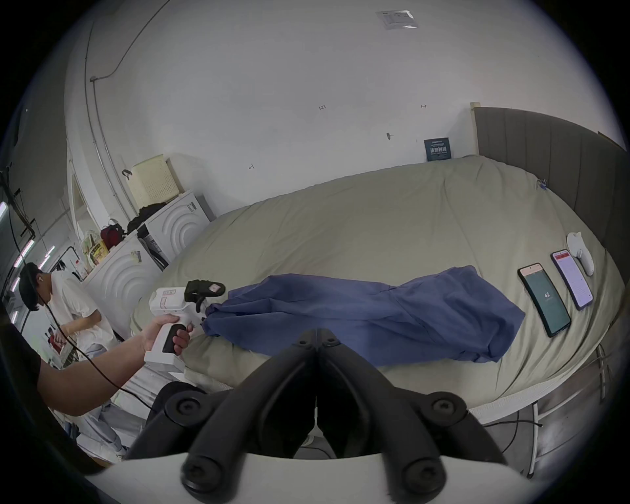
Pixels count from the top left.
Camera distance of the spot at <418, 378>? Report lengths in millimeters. 198 mm
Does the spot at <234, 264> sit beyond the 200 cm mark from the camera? no
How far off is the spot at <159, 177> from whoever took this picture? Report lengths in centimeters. 120.2 cm
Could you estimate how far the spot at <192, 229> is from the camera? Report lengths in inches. 52.1 in
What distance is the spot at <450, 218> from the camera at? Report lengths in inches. 16.8 in
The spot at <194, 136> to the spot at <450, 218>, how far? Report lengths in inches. 70.9 in
